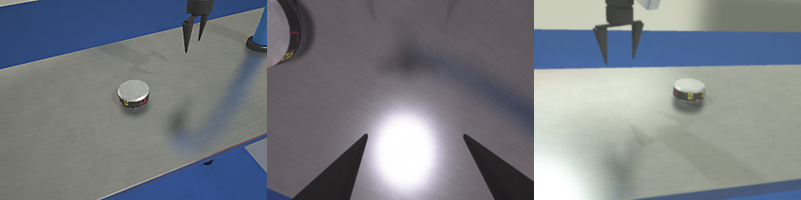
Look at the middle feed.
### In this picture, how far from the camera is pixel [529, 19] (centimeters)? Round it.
22

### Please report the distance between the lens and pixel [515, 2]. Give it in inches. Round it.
8

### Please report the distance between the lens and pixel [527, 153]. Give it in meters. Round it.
0.28

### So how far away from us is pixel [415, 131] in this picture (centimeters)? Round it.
27

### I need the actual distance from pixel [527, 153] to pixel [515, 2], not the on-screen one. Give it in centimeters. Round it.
20

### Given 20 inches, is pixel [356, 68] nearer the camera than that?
Yep

